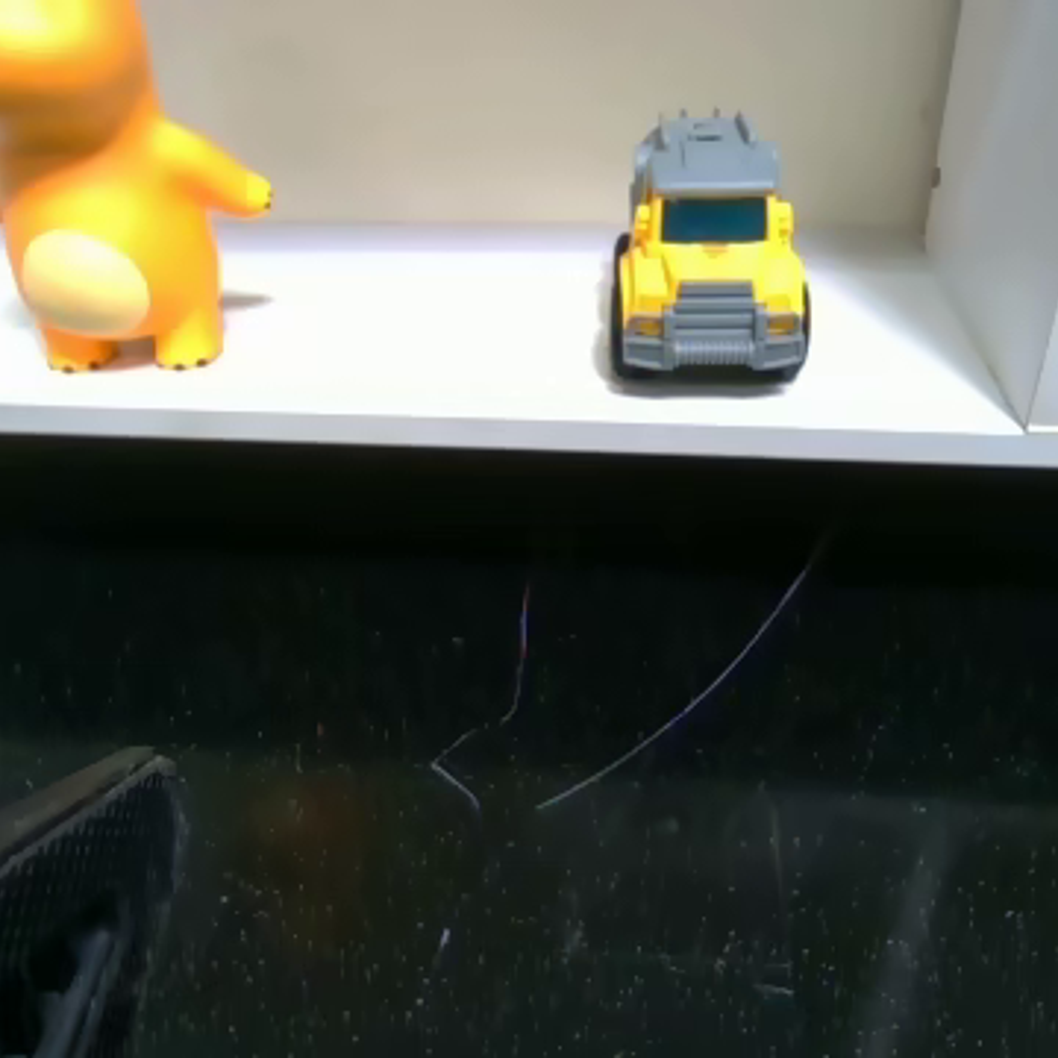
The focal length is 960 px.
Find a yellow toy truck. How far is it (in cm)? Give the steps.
Position in the image: (706, 277)
Edge pixels: (620, 245), (793, 248)
Apparent size = sqrt((793 - 620)**2 + (248 - 245)**2) = 173 px
Physical size ~ 5.4 cm
Depth = focal length * physical size / apparent size = 960 * 5.4 / 173 = 30.0 cm
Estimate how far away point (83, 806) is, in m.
0.09
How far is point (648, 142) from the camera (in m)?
0.31
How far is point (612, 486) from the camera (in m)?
0.46
